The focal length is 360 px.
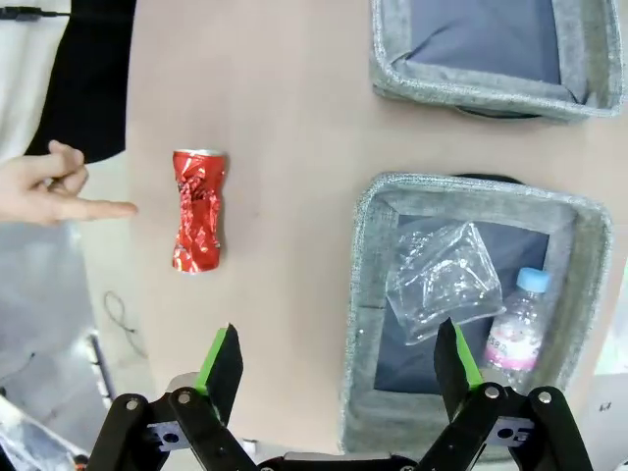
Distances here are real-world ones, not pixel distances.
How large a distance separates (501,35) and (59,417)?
2893 mm

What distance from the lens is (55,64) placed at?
31.5 centimetres

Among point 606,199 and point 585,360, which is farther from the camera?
point 585,360

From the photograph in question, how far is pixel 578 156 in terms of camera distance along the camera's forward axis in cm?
28.9

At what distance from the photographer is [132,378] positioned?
67.15 inches

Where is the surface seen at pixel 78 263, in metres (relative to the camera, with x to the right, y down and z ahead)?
(-1.215, 0.113, 1.528)

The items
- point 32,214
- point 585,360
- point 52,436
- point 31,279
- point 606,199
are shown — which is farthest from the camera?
point 31,279

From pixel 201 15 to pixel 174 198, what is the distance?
21.1 centimetres

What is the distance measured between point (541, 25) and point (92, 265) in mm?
1930

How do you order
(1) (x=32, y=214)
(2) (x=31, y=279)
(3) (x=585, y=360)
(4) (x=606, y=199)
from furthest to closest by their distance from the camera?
(2) (x=31, y=279) > (3) (x=585, y=360) > (4) (x=606, y=199) > (1) (x=32, y=214)

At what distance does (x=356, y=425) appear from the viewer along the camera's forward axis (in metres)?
0.357

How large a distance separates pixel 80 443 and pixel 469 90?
3.027m

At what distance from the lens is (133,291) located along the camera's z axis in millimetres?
1534

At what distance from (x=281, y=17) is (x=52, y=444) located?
1433mm

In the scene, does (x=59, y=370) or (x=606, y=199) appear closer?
(x=606, y=199)

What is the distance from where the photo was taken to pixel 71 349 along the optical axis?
5.425ft

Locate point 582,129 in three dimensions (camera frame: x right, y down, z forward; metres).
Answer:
(0.271, -0.115, 0.281)

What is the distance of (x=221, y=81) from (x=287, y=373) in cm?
33.8

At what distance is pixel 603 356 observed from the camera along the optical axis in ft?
1.490

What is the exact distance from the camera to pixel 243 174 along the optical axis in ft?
1.176

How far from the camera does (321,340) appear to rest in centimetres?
38.8

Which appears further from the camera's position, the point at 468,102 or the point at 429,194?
the point at 429,194

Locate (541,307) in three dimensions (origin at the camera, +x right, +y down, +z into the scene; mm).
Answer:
(218, 65, 298)
